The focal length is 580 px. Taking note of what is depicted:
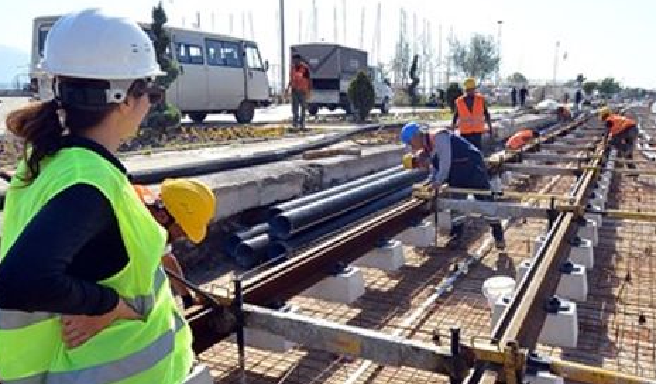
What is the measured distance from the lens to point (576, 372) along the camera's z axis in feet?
7.30

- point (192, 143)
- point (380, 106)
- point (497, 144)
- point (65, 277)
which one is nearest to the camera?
point (65, 277)

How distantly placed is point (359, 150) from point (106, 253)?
29.1ft

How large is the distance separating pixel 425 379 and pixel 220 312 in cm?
140

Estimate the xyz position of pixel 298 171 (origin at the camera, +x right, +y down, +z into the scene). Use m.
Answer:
(-0.36, -0.28, 7.84)

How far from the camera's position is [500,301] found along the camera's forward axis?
3404mm

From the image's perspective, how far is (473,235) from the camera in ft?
22.5

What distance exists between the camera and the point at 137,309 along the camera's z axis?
5.15 feet

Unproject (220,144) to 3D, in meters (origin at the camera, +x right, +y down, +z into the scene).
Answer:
(-2.03, -0.93, 11.67)

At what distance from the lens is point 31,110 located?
1.55 meters

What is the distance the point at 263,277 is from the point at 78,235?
6.83ft

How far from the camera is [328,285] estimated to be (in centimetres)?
398

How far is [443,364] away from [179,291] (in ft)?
5.47

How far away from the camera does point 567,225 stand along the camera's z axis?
4.58 m

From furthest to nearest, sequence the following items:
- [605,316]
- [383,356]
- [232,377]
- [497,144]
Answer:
[497,144], [605,316], [232,377], [383,356]

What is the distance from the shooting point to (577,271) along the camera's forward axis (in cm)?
404

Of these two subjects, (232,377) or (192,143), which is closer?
(232,377)

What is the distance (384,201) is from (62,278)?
523cm

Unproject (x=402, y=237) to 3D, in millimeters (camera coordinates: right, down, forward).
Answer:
(700, 418, 5226)

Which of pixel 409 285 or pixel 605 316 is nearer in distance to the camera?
pixel 605 316

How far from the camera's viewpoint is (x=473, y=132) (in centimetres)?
806

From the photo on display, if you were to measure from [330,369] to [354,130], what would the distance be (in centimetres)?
1027
